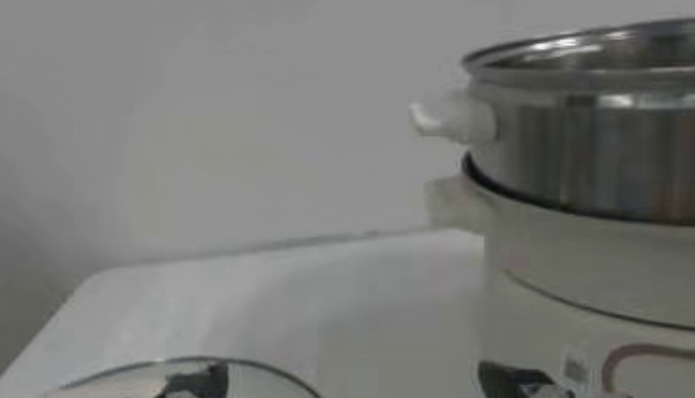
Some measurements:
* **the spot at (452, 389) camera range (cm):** 44.8
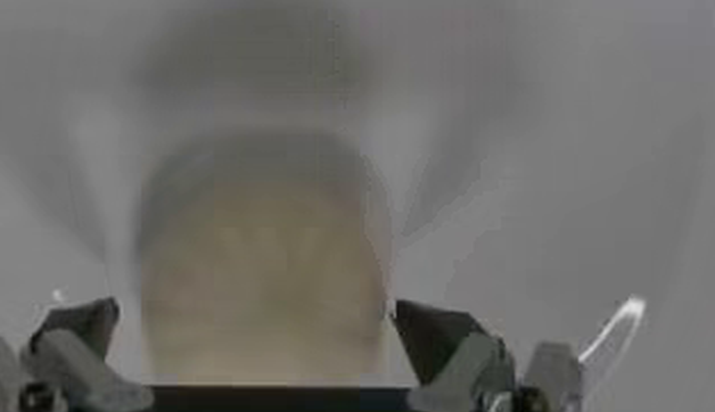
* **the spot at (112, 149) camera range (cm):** 23.9
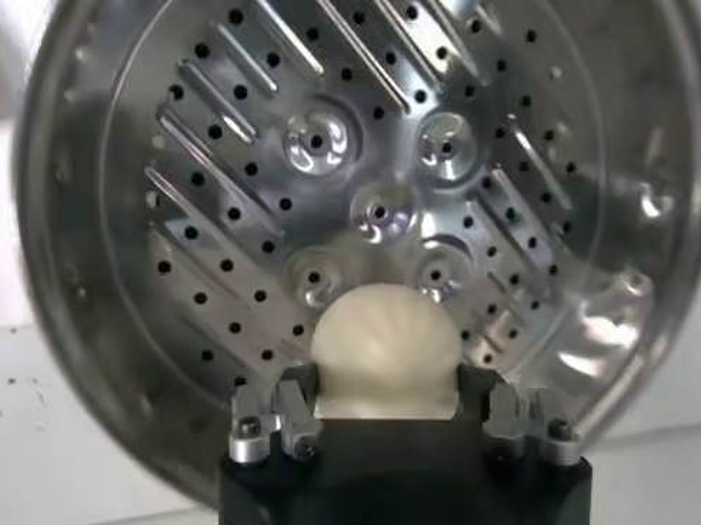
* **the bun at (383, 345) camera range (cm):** 21.8
